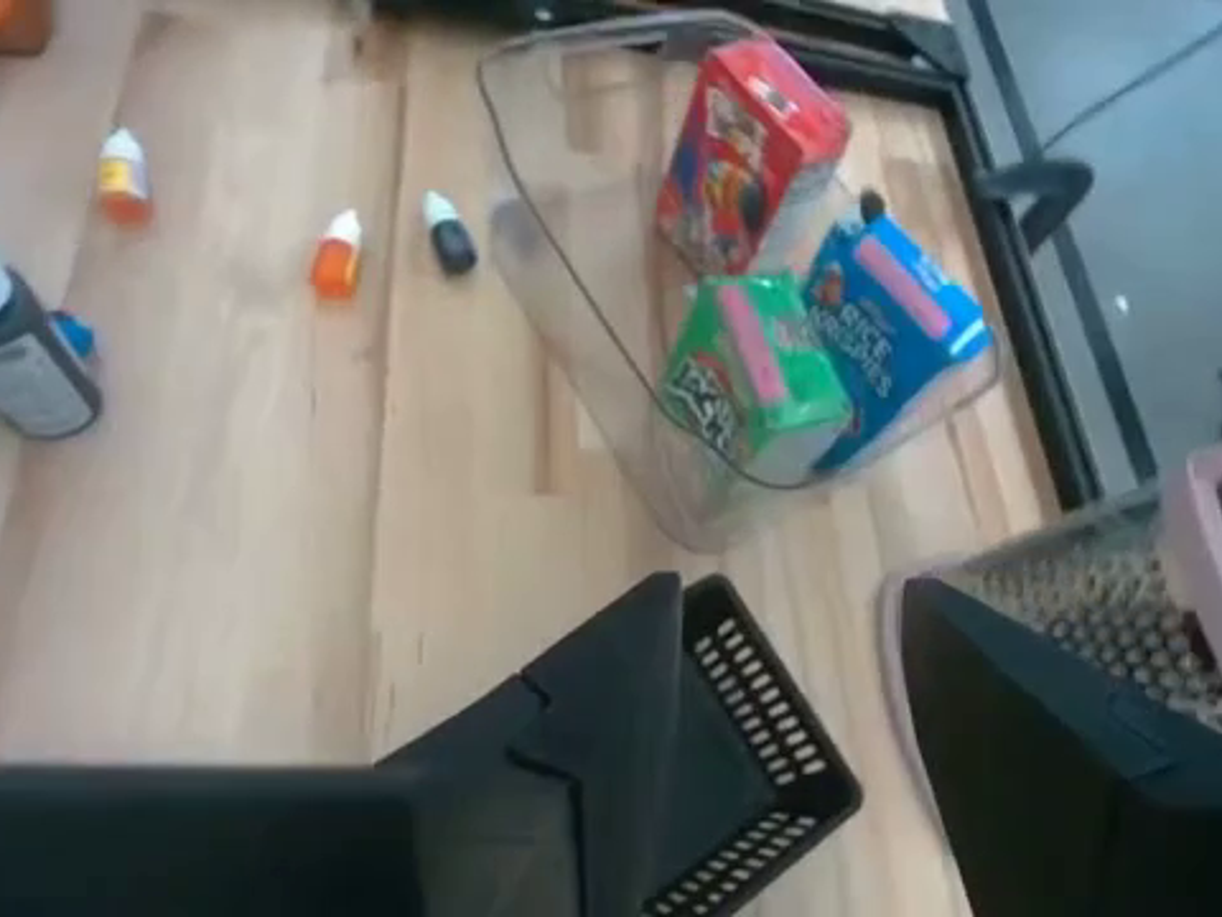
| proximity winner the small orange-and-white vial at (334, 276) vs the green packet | green packet |
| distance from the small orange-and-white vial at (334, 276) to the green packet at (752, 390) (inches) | 9.0 |
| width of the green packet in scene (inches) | 3.1 |
